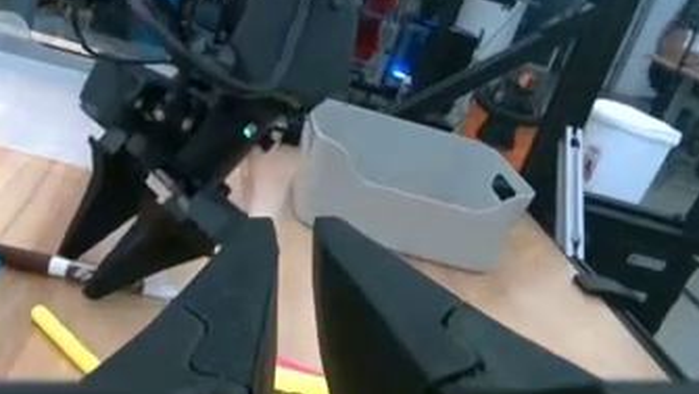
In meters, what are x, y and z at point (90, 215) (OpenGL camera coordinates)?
(-0.163, -0.012, -0.409)

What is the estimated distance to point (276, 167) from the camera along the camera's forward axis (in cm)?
68.4

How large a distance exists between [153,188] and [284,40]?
11.2 cm

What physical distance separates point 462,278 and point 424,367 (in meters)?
0.540

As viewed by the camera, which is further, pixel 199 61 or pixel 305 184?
pixel 305 184

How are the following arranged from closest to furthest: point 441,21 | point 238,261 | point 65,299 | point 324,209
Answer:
point 238,261
point 65,299
point 324,209
point 441,21

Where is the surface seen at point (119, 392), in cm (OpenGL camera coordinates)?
(-1.2, -1.0, -3.5)

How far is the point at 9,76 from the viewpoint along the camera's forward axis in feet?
1.633

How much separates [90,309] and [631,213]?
0.687 m

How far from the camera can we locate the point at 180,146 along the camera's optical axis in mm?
368

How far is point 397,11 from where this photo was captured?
4.137 metres

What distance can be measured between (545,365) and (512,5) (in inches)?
168.02

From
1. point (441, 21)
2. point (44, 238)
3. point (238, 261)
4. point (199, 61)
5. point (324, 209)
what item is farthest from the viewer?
point (441, 21)

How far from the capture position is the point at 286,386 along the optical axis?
0.376 m

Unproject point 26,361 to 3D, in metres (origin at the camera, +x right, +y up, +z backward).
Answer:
(-0.162, -0.083, -0.325)

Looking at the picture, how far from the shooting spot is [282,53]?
0.333m

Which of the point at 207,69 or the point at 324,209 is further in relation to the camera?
the point at 324,209

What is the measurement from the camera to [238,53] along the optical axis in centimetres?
33.6

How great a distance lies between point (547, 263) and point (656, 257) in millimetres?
238

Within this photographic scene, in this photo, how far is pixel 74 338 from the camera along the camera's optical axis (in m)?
0.344

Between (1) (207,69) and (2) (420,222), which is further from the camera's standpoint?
(2) (420,222)

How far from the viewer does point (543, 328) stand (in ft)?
1.849
